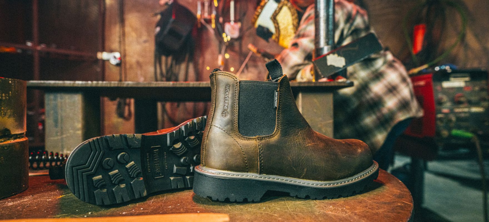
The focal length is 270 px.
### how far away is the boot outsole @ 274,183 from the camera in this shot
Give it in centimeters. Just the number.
46.1

